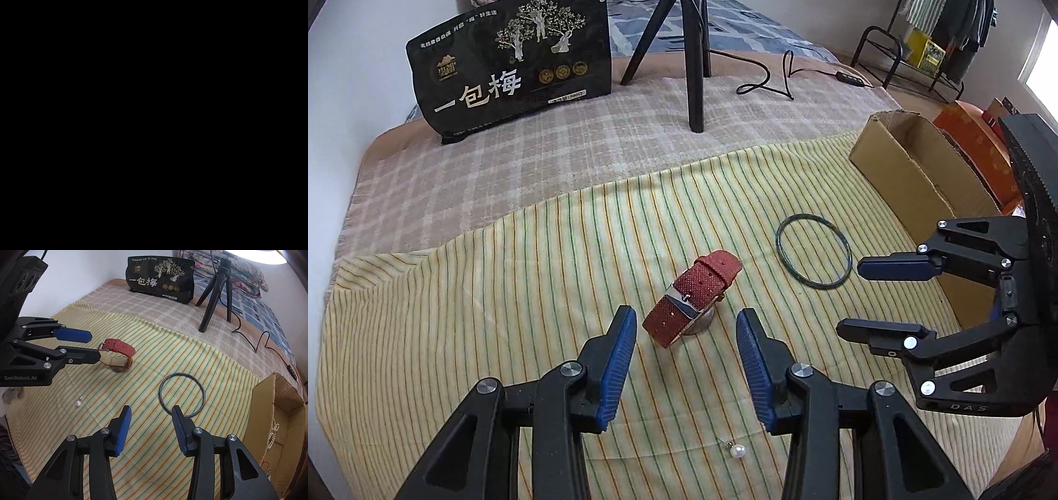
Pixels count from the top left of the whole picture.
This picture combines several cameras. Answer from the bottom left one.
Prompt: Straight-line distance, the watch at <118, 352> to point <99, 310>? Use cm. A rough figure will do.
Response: Roughly 23 centimetres.

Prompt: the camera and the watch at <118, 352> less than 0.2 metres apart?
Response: Yes

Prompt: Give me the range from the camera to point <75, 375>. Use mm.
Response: Its depth is about 181 millimetres.

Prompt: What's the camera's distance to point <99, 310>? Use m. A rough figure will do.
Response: About 0.27 metres.

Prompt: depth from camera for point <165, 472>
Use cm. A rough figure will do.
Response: Roughly 11 centimetres from the viewpoint.

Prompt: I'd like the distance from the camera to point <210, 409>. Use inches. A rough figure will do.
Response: Point <210, 409> sits about 6 inches away.

